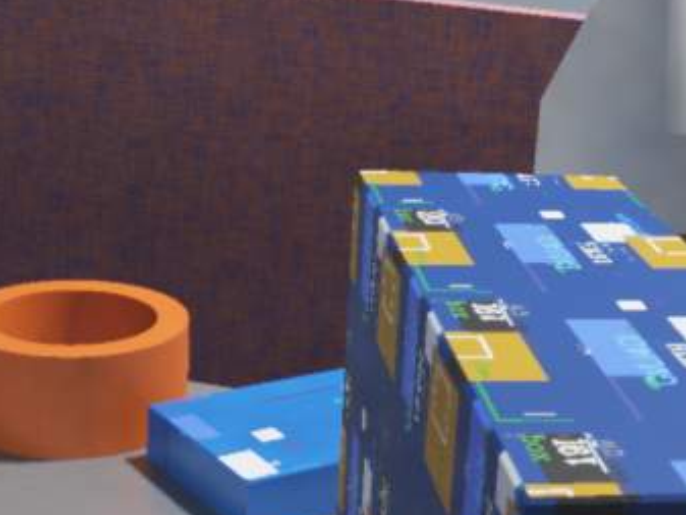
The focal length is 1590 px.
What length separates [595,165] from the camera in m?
0.552

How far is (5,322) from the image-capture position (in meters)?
0.760

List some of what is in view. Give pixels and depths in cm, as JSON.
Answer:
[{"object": "box", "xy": [255, 450], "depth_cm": 66.3}]

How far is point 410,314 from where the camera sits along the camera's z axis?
0.945 ft

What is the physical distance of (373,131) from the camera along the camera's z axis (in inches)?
39.33
